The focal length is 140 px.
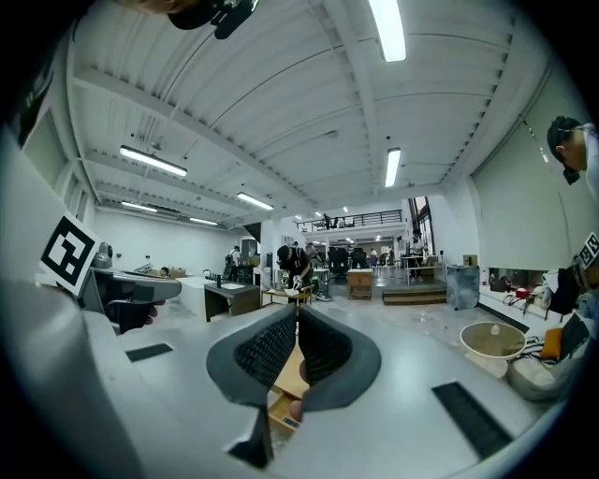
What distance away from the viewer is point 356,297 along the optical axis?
3375 millimetres

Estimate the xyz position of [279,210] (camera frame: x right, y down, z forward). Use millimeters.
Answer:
(-673, -845, 4519)

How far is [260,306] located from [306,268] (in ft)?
2.771

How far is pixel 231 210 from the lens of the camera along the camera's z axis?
181.01 inches

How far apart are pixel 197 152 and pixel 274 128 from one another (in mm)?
1377

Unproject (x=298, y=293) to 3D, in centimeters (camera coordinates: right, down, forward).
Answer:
(-2.6, 76.5, 180.1)

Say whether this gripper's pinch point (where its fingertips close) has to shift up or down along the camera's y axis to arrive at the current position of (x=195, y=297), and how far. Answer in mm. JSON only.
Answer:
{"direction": "down", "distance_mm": 1090}

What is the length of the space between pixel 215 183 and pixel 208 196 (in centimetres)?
51.1

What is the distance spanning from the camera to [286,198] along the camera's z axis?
3.879 m

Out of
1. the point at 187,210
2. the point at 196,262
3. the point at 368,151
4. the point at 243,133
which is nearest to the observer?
the point at 243,133

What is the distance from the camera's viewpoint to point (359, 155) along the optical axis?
2.151 metres

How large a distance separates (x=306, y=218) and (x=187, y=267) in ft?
16.171

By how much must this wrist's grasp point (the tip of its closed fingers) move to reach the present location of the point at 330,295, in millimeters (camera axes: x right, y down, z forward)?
(893, 1655, 3730)

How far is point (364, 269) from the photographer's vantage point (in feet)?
11.212

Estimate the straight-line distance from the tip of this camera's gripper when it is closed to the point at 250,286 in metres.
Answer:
1.983

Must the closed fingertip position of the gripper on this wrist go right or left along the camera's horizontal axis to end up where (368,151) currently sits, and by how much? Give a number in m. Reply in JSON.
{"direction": "right", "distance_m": 1.147}

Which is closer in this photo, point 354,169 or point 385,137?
point 385,137

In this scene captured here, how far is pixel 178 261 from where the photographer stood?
4.285 meters

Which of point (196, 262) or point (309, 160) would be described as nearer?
point (309, 160)

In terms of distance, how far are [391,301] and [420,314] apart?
2.449ft

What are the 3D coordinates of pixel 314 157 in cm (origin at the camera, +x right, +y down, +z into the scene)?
(24.2, -135.9, 225.7)

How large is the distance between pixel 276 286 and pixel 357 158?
163.45 inches

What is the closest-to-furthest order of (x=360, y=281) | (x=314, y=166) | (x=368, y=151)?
(x=368, y=151)
(x=314, y=166)
(x=360, y=281)

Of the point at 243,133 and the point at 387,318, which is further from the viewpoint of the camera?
the point at 387,318

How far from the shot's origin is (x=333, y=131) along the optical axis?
167.3cm

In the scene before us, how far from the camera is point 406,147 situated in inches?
69.44

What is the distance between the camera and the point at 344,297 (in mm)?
3566
